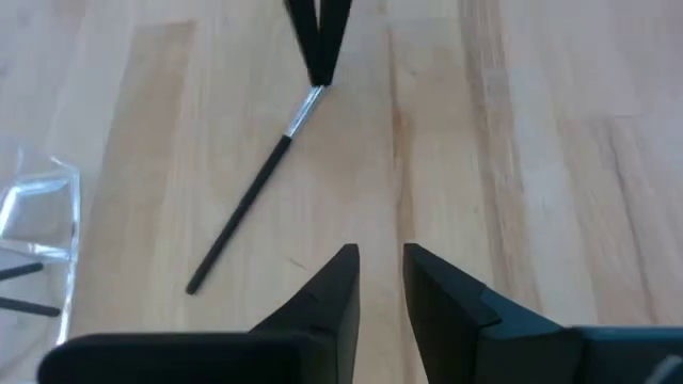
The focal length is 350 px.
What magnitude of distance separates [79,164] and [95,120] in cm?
3.4

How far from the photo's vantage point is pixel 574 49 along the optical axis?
0.218 meters

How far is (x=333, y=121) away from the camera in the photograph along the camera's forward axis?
21.9 cm

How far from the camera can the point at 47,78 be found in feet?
0.834

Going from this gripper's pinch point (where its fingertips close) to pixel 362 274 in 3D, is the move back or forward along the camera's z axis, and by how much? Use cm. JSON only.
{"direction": "forward", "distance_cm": 7.7}

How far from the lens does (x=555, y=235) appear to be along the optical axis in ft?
0.601

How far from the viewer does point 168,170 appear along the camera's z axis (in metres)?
0.219

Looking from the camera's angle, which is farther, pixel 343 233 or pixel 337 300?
pixel 343 233

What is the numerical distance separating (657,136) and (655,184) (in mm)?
30

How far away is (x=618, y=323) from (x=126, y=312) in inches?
10.14

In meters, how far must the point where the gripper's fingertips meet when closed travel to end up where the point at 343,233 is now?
0.086

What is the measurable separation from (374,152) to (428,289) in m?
0.138

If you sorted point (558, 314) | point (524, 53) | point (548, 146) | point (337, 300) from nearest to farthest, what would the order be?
point (337, 300) < point (558, 314) < point (548, 146) < point (524, 53)

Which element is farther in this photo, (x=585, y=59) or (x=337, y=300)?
(x=585, y=59)

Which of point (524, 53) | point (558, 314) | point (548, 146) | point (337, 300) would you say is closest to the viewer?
point (337, 300)

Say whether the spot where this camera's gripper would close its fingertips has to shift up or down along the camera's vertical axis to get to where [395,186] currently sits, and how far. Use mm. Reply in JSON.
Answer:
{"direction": "up", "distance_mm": 25}

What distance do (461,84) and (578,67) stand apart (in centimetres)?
7.3

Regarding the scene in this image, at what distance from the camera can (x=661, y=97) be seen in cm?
20.2

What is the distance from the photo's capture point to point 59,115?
24.2 centimetres

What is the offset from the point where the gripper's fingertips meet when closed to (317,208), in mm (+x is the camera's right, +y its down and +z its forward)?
(-25, -12, 92)

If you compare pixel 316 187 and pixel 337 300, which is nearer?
pixel 337 300

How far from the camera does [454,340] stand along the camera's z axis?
2.65 inches

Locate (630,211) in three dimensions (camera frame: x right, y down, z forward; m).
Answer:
(0.153, 0.008, 0.183)

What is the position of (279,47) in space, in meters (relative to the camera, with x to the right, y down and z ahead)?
(-0.045, -0.105, 0.242)

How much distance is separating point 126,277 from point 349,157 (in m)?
0.148

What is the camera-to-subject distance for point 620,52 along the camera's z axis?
8.44 inches

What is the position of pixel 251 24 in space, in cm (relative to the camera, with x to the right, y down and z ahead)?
(-6.8, -12.7, 25.2)
